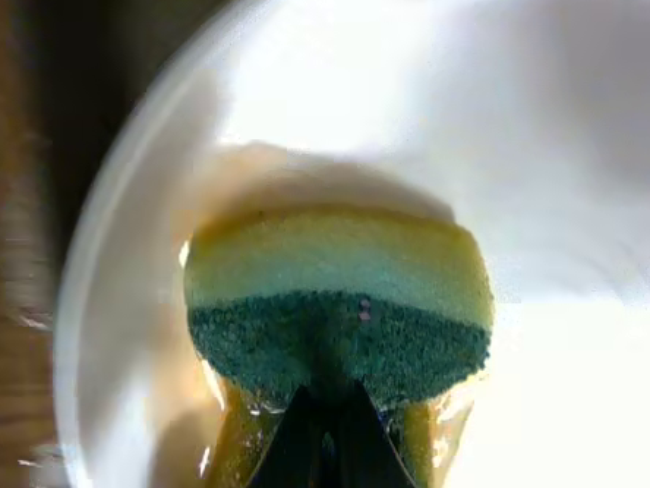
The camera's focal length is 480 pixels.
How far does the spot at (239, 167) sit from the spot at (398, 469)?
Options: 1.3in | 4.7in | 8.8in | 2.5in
2.5in
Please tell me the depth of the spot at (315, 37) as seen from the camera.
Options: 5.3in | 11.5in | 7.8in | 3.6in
3.6in
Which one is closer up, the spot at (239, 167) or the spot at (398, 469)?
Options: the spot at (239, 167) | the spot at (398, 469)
the spot at (398, 469)
